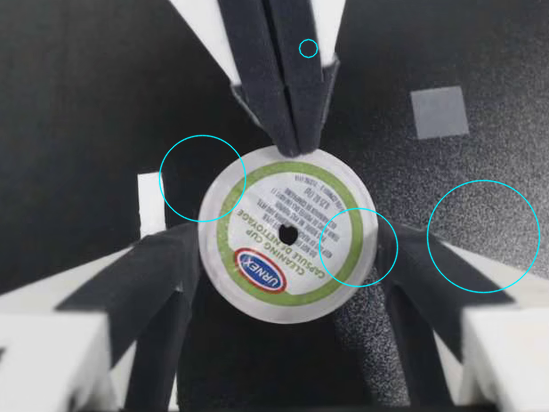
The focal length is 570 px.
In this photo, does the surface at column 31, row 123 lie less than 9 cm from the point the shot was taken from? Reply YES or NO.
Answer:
NO.
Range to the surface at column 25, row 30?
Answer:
21.0 cm.
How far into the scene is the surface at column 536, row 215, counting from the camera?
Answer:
19.1 cm.
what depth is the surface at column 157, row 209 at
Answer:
19.7 cm.
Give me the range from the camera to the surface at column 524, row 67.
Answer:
19.9 cm.
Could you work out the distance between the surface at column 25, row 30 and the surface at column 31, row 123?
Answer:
3.5 cm.
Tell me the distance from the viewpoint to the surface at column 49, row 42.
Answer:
20.9 cm.
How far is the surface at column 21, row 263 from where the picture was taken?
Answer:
19.7 cm.
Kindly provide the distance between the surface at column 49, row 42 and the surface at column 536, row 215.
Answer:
18.3 cm.
